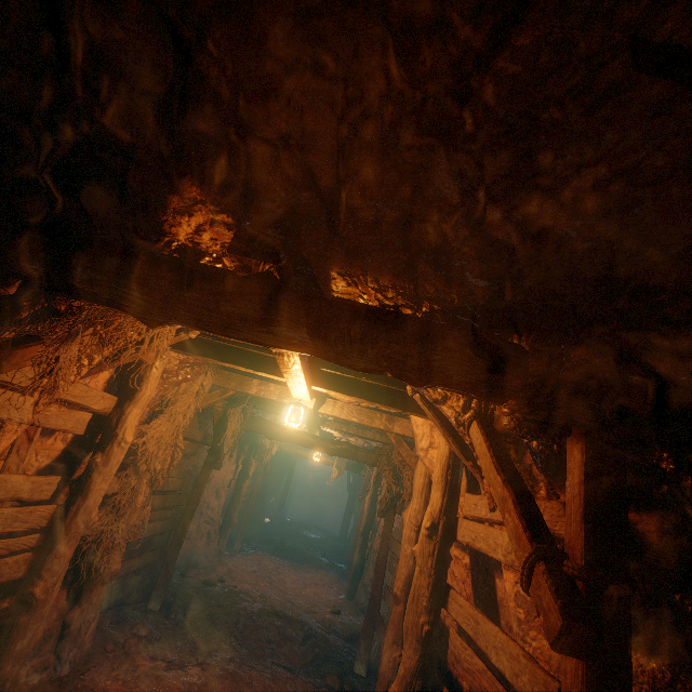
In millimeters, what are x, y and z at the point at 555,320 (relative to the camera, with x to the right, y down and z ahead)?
(1304, -158, 2156)

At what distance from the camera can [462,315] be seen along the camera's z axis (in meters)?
2.51

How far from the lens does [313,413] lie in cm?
585

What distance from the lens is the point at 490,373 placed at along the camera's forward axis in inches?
66.7

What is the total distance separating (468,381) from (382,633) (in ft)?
20.8

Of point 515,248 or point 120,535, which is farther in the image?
point 120,535

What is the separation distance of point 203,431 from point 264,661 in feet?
14.0

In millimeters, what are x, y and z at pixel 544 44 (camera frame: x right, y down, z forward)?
(647, -982, 1128)

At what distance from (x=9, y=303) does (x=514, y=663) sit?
14.6ft

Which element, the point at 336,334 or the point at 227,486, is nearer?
the point at 336,334

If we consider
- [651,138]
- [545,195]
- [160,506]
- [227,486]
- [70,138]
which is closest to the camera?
[651,138]

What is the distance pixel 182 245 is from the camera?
268cm

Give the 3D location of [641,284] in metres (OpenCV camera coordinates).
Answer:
(1.62, -0.33, 1.89)

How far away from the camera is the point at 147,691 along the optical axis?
436 centimetres

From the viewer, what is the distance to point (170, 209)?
2377 millimetres

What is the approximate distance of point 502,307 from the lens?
2354 millimetres

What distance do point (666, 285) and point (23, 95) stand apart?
3526 mm

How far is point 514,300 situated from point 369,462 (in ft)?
21.5

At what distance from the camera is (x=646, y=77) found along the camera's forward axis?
44.2 inches

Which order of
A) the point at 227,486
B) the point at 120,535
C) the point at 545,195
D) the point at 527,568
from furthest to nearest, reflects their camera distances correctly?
the point at 227,486
the point at 120,535
the point at 527,568
the point at 545,195

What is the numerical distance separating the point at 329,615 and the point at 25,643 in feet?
22.7

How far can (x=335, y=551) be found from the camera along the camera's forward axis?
1681 centimetres

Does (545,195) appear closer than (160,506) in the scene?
Yes
